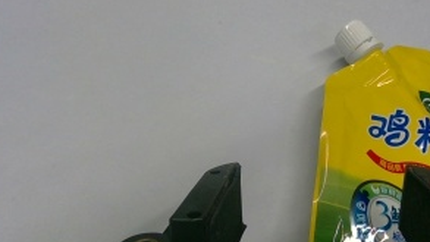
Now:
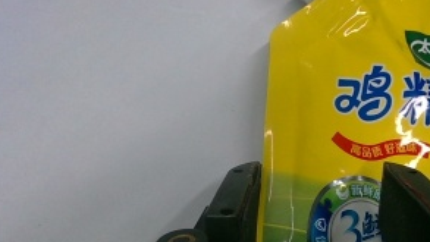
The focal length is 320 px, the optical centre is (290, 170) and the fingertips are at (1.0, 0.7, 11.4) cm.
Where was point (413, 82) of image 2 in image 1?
[424, 124]
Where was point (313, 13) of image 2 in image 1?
[355, 70]
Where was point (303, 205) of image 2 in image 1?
[348, 191]
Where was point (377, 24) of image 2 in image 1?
[400, 82]
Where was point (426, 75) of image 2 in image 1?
out of view
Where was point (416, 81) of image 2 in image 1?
[426, 123]
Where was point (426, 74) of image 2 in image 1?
out of view
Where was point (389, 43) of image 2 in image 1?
[408, 96]
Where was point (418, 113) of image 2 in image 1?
[428, 146]
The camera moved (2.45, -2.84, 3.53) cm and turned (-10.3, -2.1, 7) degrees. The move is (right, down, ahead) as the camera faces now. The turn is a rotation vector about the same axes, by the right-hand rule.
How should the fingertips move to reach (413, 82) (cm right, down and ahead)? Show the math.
Match in image 1: (424, 124)
Lens distortion: small
With the camera's turn undone = (424, 124) rotated by (10.3, 2.1, -7) degrees = (434, 44)
Disparity in y = 44 - 82 = -38 px
Pixels from centre = 44 - 170 = -126 px
Depth = (focal length × move down - pixels from centre × move ahead) / disparity = (320 × (-2.84) - (-126) × 3.53) / (-38) = (-908.8 - (-444.78)) / (-38) = -464.02 / (-38) = 12.2 cm
Right of the camera = (x - centre x) × depth / focal length = (413 - 290) × 12.2 / 320 = 4.7 cm
Down from the camera = (y - centre y) × depth / focal length = (82 - 170) × 12.2 / 320 = -3.4 cm
Offset = (right, down, depth) - fingertips = (4.7, -3.4, 12.2) - (1.0, 0.7, 11.4) = (3.7, -4.1, 0.8) cm
Would closing now pinch that exact spot? no
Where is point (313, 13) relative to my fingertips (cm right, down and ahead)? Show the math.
Match in image 1: (355, 70)
Lens distortion: small
With the camera's turn undone = (355, 70) rotated by (10.3, 2.1, -7) degrees = (355, -8)
Disparity in x = 355 - 313 = 42 px
Pixels from centre = 355 - 290 = 65 px
Depth = (focal length × move right - pixels from centre × move ahead) / disparity = (320 × 2.45 - 65 × 3.53) / 42 = (784 - 229.45) / 42 = 554.55 / 42 = 13.2 cm
Right of the camera = (x - centre x) × depth / focal length = (313 - 290) × 13.2 / 320 = 0.9 cm
Down from the camera = (y - centre y) × depth / focal length = (13 - 170) × 13.2 / 320 = -6.5 cm
Offset = (right, down, depth) - fingertips = (0.9, -6.5, 13.2) - (1.0, 0.7, 11.4) = (-0.1, -7.2, 1.8) cm
Would closing now pinch that exact spot? no
